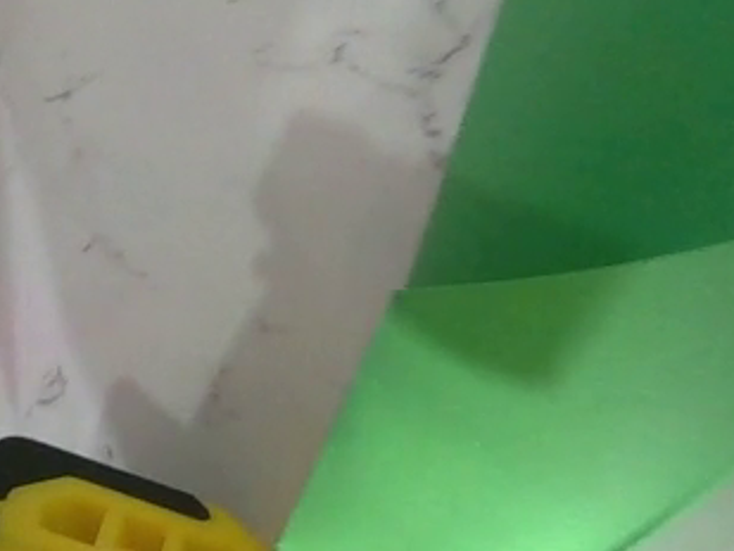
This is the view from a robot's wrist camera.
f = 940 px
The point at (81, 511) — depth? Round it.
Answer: 15cm
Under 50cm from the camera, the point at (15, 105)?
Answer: yes
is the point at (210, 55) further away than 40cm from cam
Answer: no
